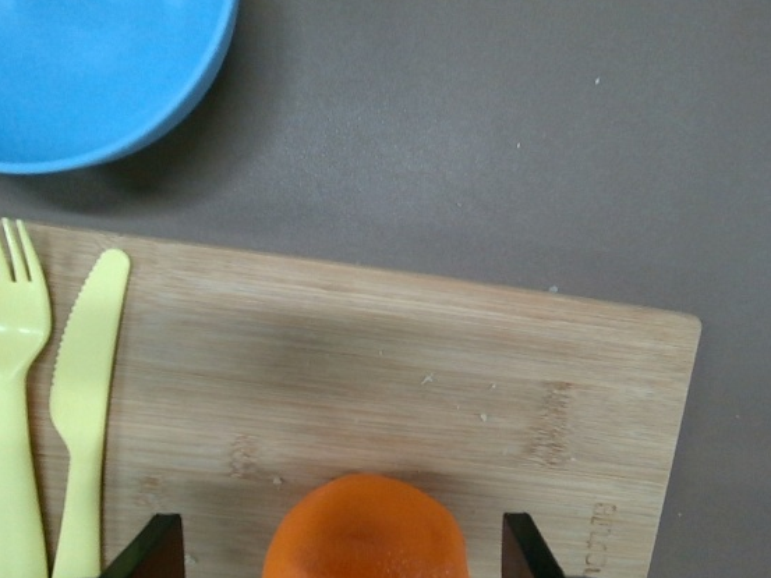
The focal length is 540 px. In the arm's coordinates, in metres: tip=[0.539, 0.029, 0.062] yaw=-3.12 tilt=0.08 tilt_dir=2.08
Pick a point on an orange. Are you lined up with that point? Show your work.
Orange: pixel (365, 571)
Spot straight below the gripper: (346, 474)
Error right in the picture ≈ 0.007 m
Error up in the picture ≈ -0.019 m
Picture right, in the arm's axes = (cos(yaw), sin(yaw)) = (cos(-3.12), sin(-3.12)) = (-1.000, -0.022)
Picture up, in the arm's axes = (-sin(yaw), cos(yaw)) = (0.022, -1.000)
Move = error right · picture right + error up · picture up = 0.007 · (-1.000, -0.022) + (-0.019) · (0.022, -1.000) = (-0.007, 0.019) m
New position = tip + move = (0.539, 0.029) + (-0.007, 0.019) = (0.532, 0.048) m
Distance to move = √((-0.007)² + 0.019²) = 0.02025 m
Lined up (within 0.02 m)? 0.02025 ≥ 0.02, so no
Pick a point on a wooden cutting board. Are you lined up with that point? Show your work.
Wooden cutting board: pixel (272, 376)
Spot straight below the gripper: (346, 474)
Error right in the picture ≈ -0.028 m
Error up in the picture ≈ 0.033 m
Picture right, in the arm's axes = (cos(yaw), sin(yaw)) = (cos(-3.12), sin(-3.12)) = (-1.000, -0.022)
Picture up, in the arm's axes = (-sin(yaw), cos(yaw)) = (0.022, -1.000)
Move = error right · picture right + error up · picture up = -0.028 · (-1.000, -0.022) + 0.033 · (0.022, -1.000) = (0.029, -0.032) m
New position = tip + move = (0.539, 0.029) + (0.029, -0.032) = (0.568, -0.003) m
Distance to move = √(0.029² + (-0.032)²) = 0.043 m
Lined up (within 0.02 m)? 0.043 ≥ 0.02, so no
